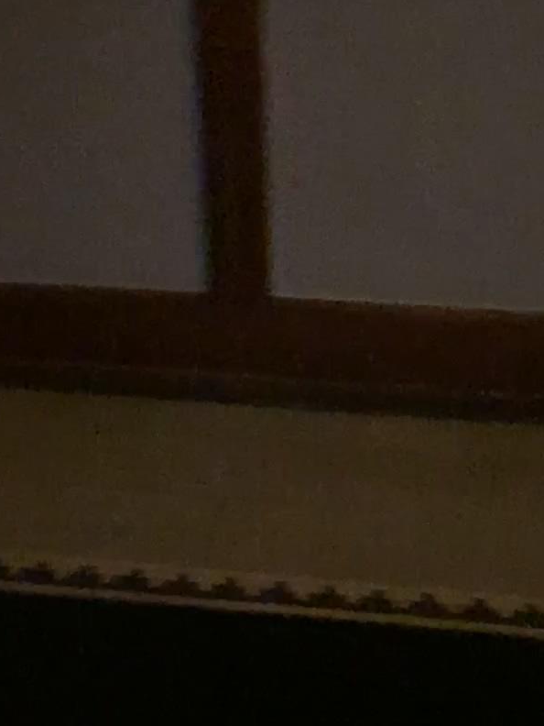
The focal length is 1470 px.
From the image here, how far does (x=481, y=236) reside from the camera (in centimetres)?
263

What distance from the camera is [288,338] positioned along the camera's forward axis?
278 centimetres

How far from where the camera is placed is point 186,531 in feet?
8.12

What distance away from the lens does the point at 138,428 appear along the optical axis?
2.77 meters

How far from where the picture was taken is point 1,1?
8.45 ft

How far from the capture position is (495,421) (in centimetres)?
274

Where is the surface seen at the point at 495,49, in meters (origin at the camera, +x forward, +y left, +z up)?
(2.46, -0.37, 0.52)

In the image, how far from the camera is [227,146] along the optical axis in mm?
2601

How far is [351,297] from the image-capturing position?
2.73m

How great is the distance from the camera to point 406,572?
7.75ft
